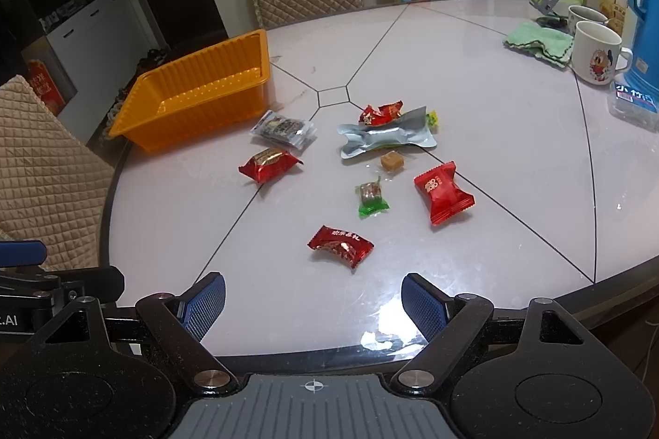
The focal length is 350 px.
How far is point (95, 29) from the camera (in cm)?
212.1
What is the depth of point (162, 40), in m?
3.014
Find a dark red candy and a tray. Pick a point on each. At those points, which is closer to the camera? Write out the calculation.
Dark red candy: pixel (340, 246), depth ~ 32.3 cm
Tray: pixel (221, 101), depth ~ 48.2 cm
Compare the depths: 32.3 < 48.2
Answer: dark red candy
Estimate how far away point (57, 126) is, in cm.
85.7
